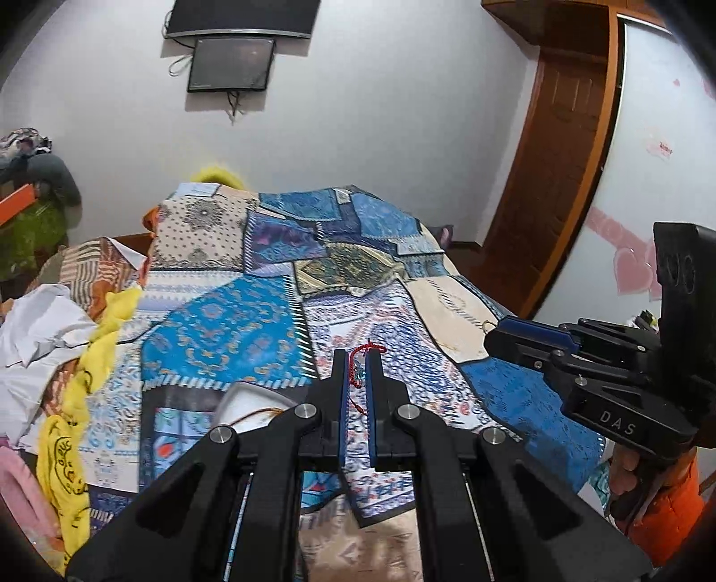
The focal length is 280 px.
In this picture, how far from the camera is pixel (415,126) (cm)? That's 147.6 centimeters.
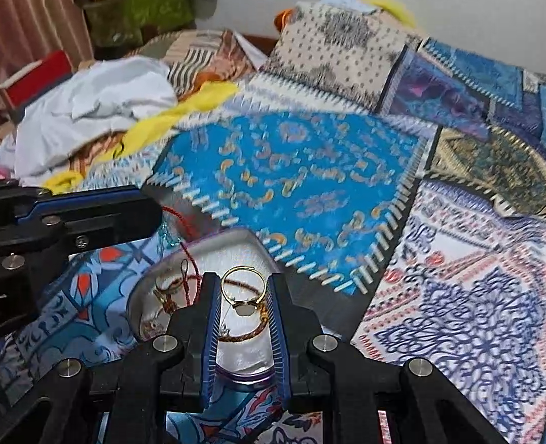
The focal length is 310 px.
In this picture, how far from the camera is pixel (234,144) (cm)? That's 28.3 centimeters.
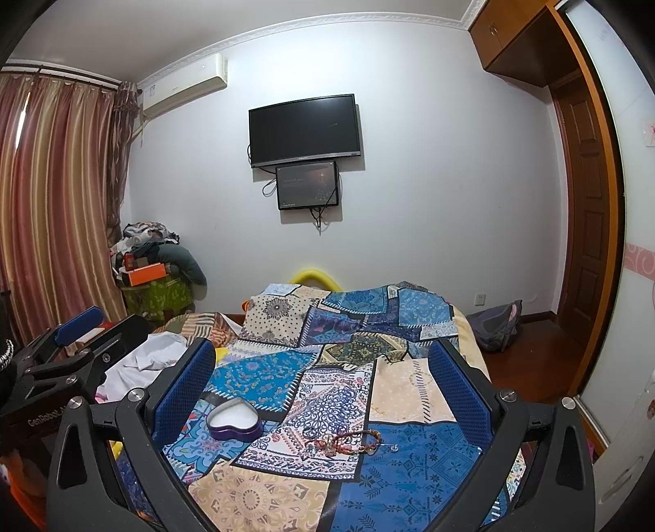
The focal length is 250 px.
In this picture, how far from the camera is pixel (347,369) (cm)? That's 54.7 centimeters.
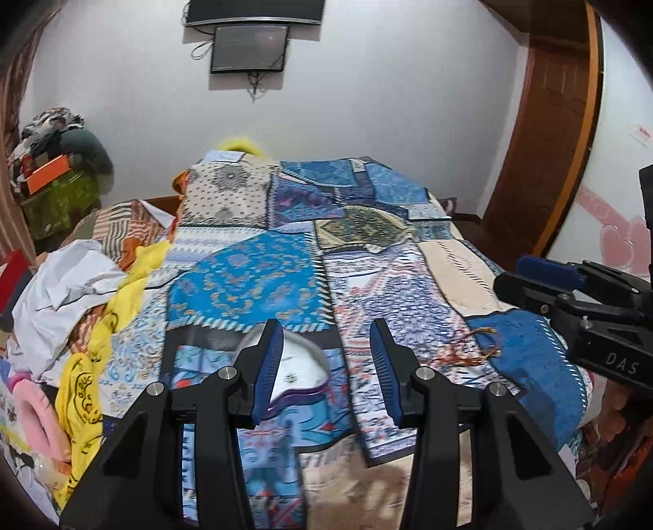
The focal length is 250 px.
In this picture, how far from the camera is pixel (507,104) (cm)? That's 139.8 centimeters.
